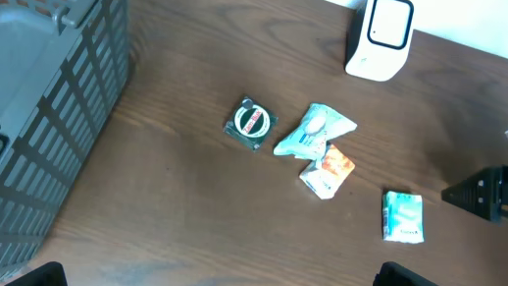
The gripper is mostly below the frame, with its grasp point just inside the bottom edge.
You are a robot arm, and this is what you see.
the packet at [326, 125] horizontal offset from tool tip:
right by 16.8 centimeters
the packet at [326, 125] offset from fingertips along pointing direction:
40.3 centimeters
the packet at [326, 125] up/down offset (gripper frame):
down by 8.5 centimeters
